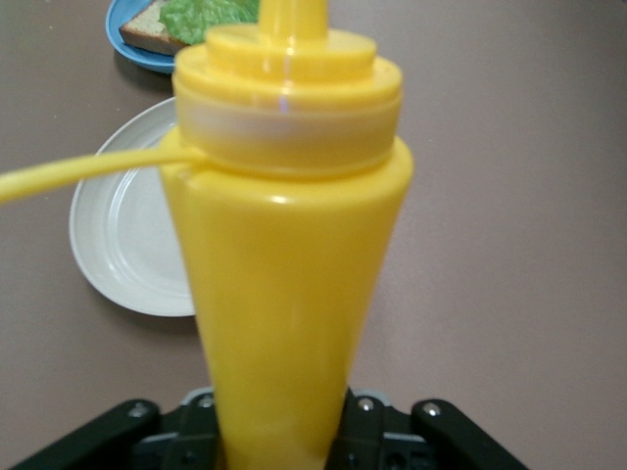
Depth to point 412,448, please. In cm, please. Roughly 10.4 cm
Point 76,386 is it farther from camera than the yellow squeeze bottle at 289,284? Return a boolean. True
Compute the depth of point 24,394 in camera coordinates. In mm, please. Roughly 239 mm
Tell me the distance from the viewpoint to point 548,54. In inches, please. Roughly 13.4 in
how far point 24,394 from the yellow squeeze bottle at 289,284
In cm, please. Roughly 26.0 cm
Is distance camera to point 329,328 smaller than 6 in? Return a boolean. True
